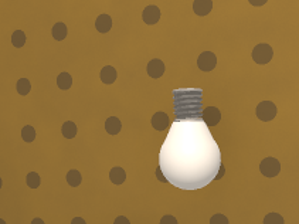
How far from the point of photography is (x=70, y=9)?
23.9 cm

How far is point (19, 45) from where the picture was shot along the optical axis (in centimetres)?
25.3

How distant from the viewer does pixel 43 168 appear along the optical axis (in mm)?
241

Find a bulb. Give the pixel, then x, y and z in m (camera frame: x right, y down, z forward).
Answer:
[189,145], at (0.021, 0.018, 0.172)

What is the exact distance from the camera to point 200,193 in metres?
0.20

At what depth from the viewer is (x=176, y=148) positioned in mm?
173

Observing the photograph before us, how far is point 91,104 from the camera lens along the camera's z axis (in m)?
0.23

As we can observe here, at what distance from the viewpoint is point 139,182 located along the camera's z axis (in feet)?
0.70
